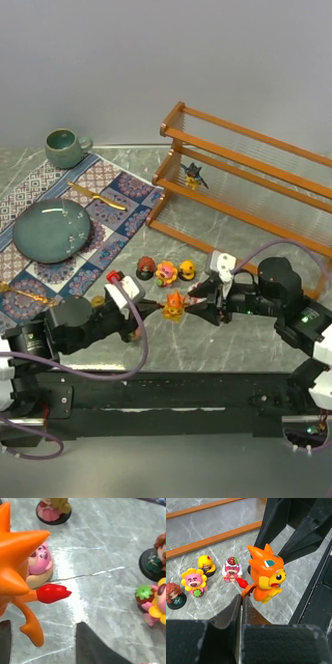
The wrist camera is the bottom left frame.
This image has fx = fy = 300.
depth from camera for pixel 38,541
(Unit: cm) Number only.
11.5
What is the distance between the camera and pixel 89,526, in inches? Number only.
15.2
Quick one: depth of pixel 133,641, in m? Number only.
0.323
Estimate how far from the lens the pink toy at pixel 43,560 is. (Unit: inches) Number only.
12.6
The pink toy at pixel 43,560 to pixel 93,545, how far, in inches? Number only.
3.1
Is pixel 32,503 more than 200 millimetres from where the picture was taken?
Yep.
